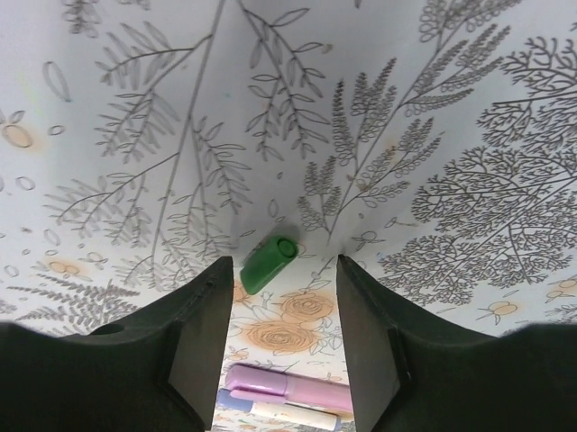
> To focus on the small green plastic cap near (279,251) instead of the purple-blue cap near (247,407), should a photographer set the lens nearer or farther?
nearer
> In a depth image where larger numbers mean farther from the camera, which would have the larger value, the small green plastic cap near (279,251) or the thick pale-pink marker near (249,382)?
the thick pale-pink marker
